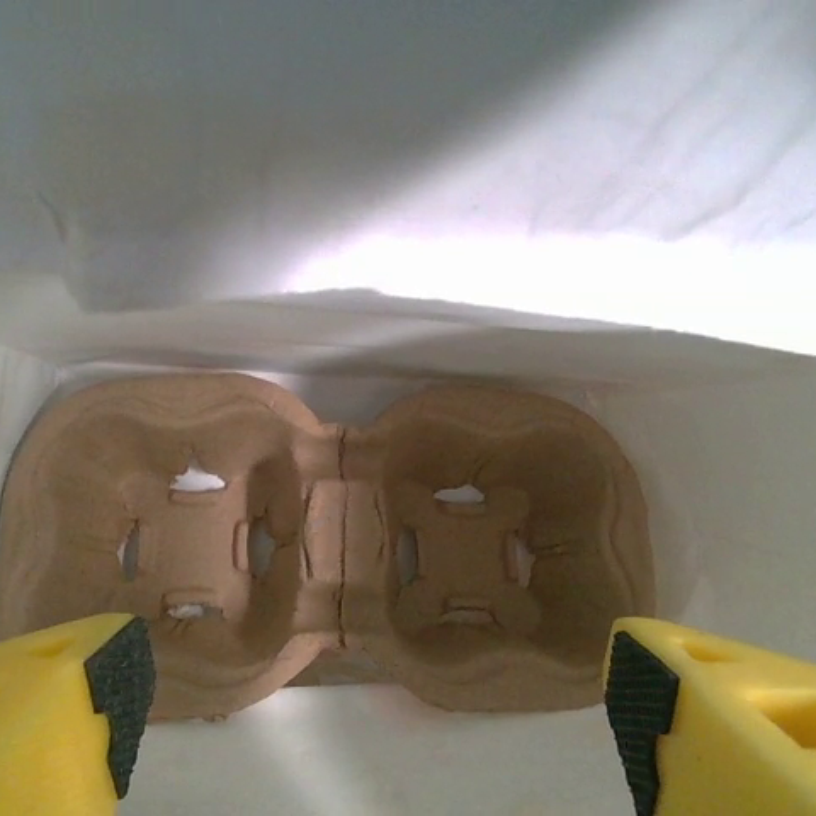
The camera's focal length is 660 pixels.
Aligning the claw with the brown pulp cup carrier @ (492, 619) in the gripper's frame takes 45 mm to the right and 113 mm down.
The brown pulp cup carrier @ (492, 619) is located 172 mm from the end effector's fingertips.
